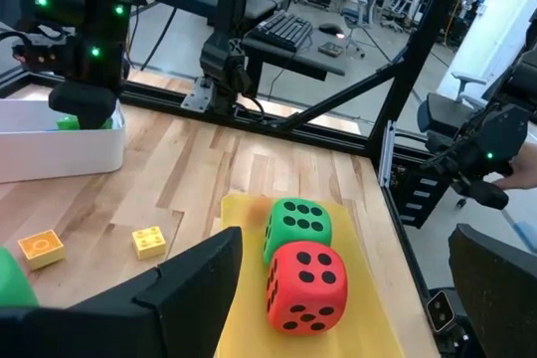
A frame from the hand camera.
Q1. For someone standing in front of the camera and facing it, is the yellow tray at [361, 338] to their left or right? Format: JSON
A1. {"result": "left"}

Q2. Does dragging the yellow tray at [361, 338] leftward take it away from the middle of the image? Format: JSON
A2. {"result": "no"}

